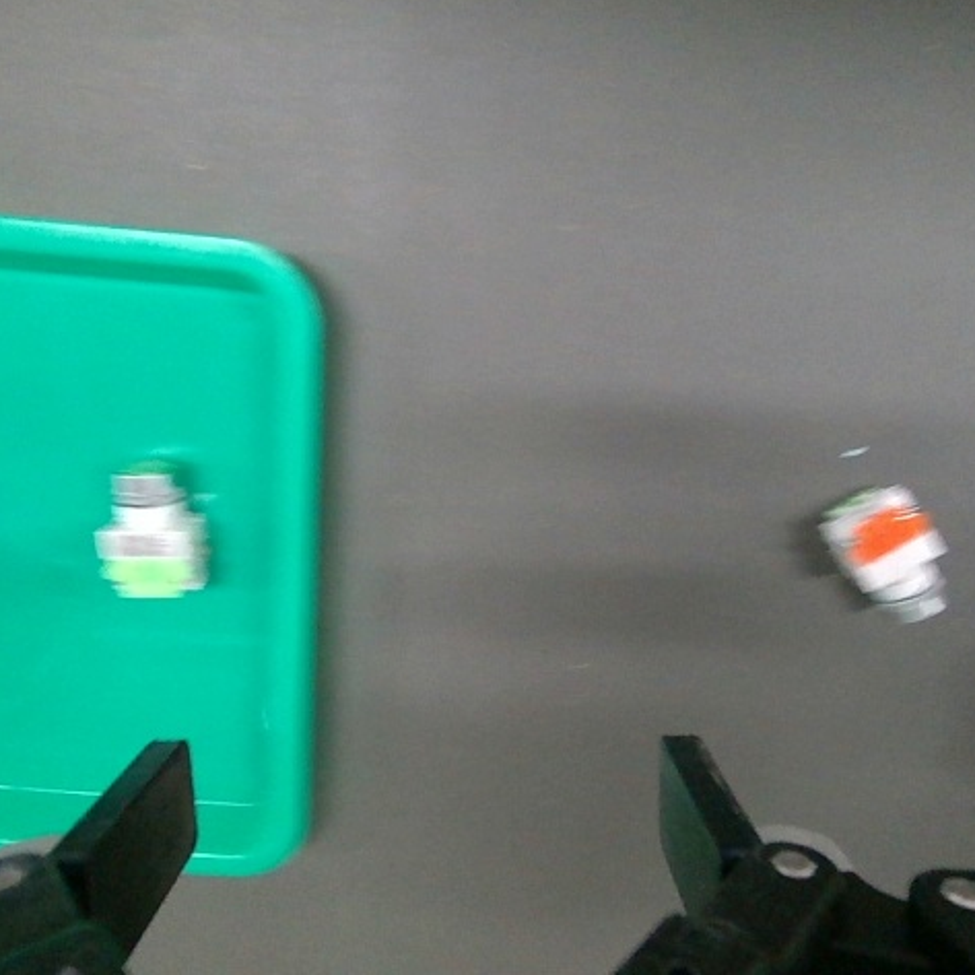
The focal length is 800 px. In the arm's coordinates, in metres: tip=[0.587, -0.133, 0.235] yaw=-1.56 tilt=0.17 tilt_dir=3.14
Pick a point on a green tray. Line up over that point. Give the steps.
Green tray: pixel (1, 666)
Where the gripper would land: (460, 490)
Gap right in the image ≈ -0.246 m
Gap up in the image ≈ -0.092 m
Image right, in the arm's axes = (cos(yaw), sin(yaw)) = (cos(-1.56), sin(-1.56)) = (0.011, -1.000)
Image up, in the arm's axes = (-sin(yaw), cos(yaw)) = (1.000, 0.011)
Move = gap right × image right + gap up × image up = -0.246 × (0.011, -1.000) + (-0.092) × (1.000, 0.011) = (-0.095, 0.245) m
Target = tip + move = (0.587, -0.133) + (-0.095, 0.245) = (0.492, 0.112) m
Length of the move = √((-0.095)² + 0.245²) = 0.263 m
Lined up before moving (within 0.02 m)? 0.263 ≥ 0.02, so no
